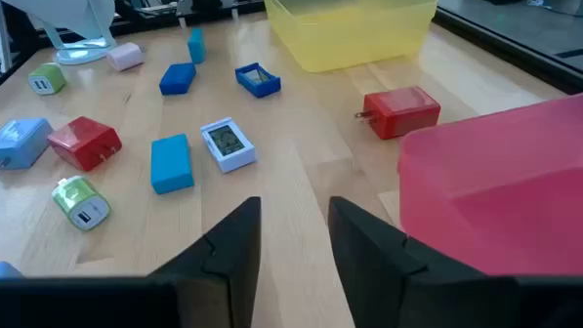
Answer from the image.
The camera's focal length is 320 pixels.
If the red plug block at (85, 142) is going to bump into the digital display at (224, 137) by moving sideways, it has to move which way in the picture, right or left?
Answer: right
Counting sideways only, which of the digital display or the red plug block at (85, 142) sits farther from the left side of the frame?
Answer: the digital display
